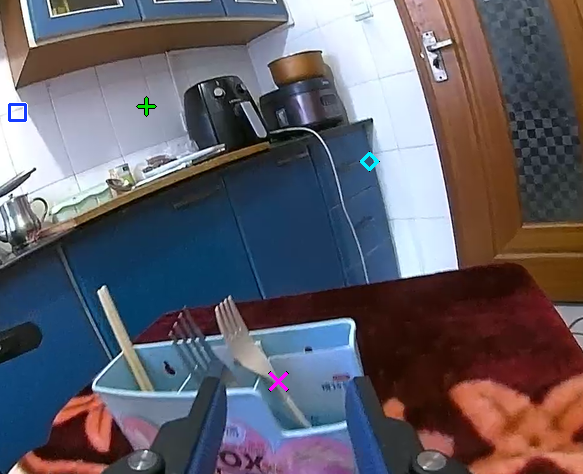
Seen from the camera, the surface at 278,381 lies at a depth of 9.8 inches.
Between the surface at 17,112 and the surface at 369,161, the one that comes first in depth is the surface at 17,112.
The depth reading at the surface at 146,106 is 54.2 inches.
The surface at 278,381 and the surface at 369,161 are 54.9 inches apart.
